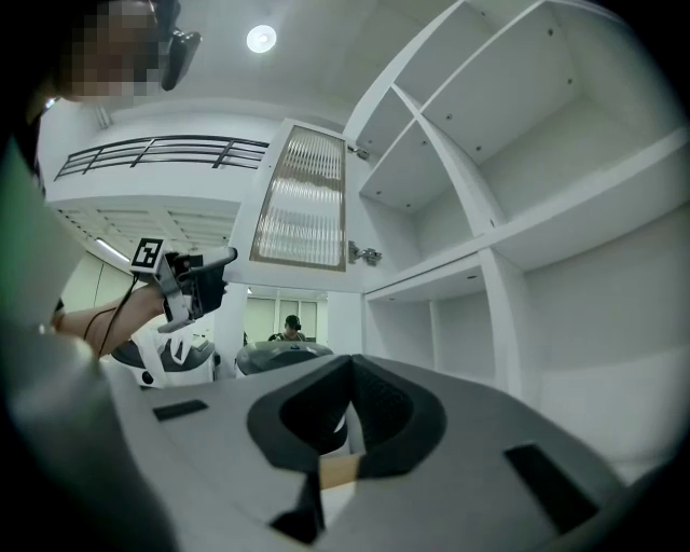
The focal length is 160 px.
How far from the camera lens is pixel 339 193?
45.3 centimetres

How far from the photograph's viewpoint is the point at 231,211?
1.555 m

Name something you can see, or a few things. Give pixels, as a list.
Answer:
- ribbed glass panel (304, 194)

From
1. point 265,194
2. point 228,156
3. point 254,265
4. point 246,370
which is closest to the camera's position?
point 254,265

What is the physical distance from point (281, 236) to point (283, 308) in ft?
17.600

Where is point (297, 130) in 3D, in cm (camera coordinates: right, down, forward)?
(-19.6, -53.0, 47.4)

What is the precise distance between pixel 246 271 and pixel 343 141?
61.4 cm

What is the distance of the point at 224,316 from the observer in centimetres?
114.0

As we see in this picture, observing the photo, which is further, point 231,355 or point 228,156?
point 228,156

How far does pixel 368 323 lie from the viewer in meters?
0.361

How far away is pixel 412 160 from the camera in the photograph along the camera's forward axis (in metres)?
0.362

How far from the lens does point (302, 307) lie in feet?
17.791

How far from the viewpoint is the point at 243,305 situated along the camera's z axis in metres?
1.240

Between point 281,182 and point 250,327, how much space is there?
5.622m

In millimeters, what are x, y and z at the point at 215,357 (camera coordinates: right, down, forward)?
(-869, 545, 799)

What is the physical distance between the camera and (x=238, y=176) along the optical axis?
1463 mm

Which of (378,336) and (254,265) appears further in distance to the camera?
(378,336)

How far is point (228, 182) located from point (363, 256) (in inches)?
76.36
